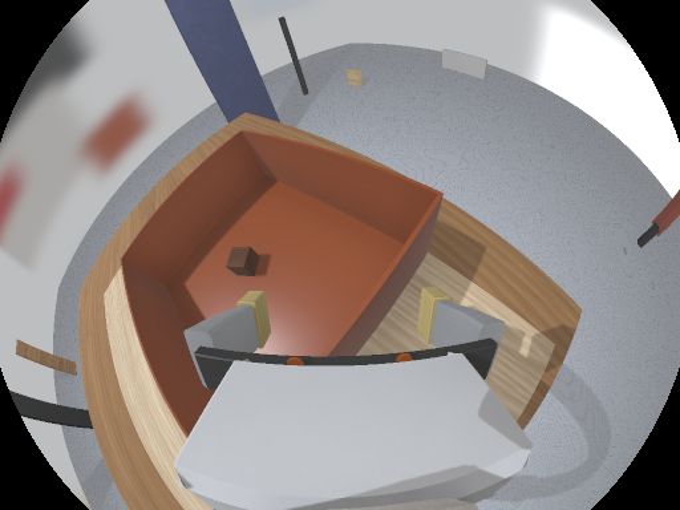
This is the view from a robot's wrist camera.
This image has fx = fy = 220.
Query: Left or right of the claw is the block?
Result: left
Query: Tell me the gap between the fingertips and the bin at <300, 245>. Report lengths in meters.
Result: 0.115
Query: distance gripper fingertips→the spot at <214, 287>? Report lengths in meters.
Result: 0.169
